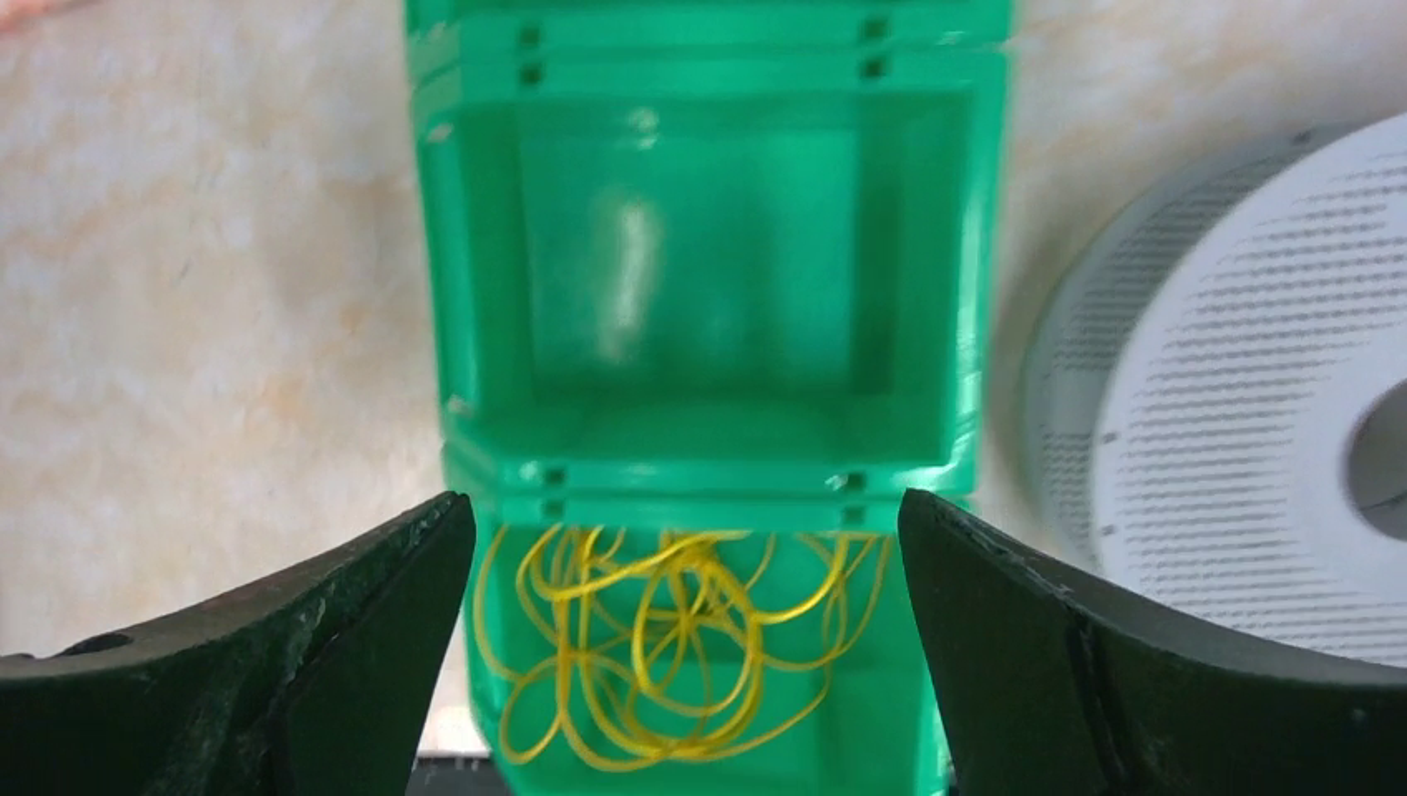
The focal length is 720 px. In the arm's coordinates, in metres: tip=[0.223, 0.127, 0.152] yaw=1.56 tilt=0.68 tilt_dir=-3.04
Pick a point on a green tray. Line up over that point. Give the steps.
Green tray: at (710, 216)
Where the gripper would land: (722, 394)
Offset right in the picture ≈ -0.006 m
Offset up in the picture ≈ 0.066 m
Picture right, in the arm's axes = (cos(yaw), sin(yaw)) = (cos(1.56), sin(1.56)) = (0.011, 1.000)
Picture up, in the arm's axes = (-sin(yaw), cos(yaw)) = (-1.000, 0.011)
Move = offset right · picture right + offset up · picture up = -0.006 · (0.011, 1.000) + 0.066 · (-1.000, 0.011) = (-0.066, -0.005) m
Goal = tip + move = (0.223, 0.127) + (-0.066, -0.005) = (0.157, 0.122) m
Length of the move = √((-0.066)² + (-0.005)²) = 0.066 m
Lined up already (within 0.02 m)? 0.066 ≥ 0.02, so no
